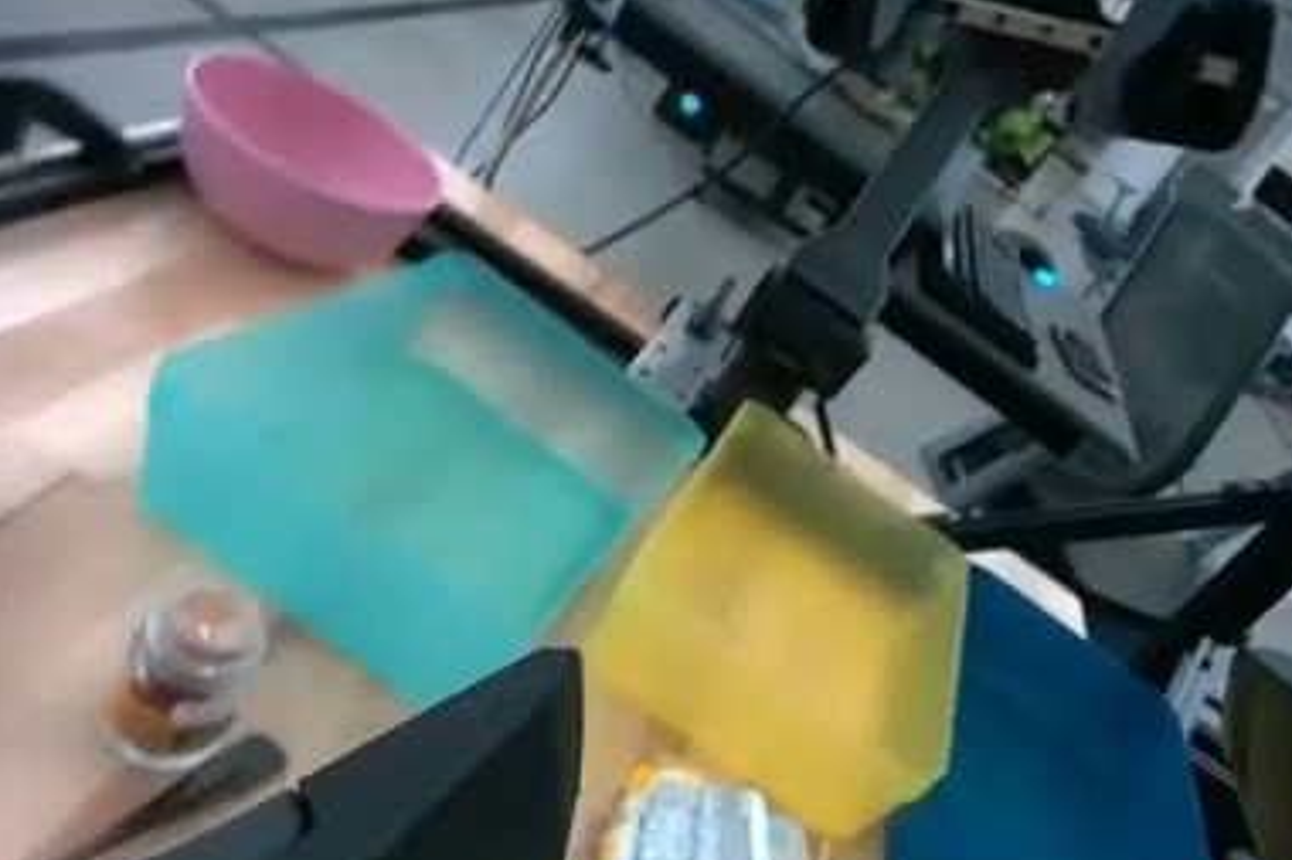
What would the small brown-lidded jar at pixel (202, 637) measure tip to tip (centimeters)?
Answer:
About 7.1 centimeters.
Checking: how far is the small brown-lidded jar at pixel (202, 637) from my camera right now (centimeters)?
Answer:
It's roughly 35.9 centimeters from the lens.
